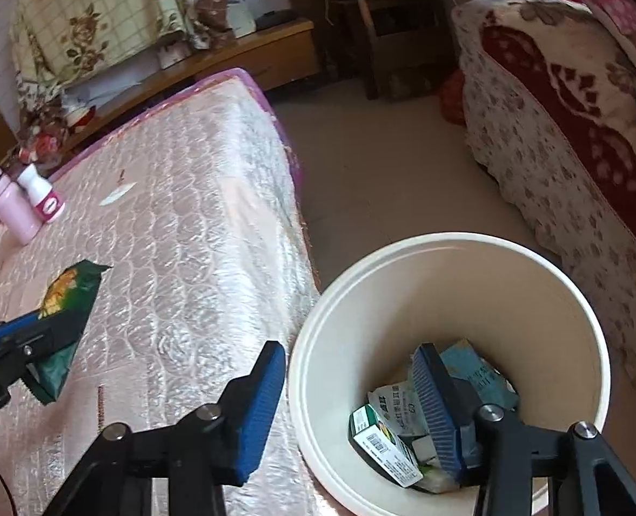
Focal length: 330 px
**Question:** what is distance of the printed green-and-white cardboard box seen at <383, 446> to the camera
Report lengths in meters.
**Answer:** 0.301 m.

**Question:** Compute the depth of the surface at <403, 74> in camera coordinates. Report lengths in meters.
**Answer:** 1.162 m.

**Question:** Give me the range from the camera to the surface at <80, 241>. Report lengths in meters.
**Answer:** 0.348 m.

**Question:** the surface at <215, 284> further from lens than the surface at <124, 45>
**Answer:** No.

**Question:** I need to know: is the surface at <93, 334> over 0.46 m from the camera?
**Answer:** No.

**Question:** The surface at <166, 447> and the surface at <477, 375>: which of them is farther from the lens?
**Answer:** The surface at <477, 375>.

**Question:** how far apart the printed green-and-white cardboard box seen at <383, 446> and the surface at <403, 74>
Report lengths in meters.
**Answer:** 1.303 m.

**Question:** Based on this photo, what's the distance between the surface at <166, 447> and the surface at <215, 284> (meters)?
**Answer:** 0.165 m.

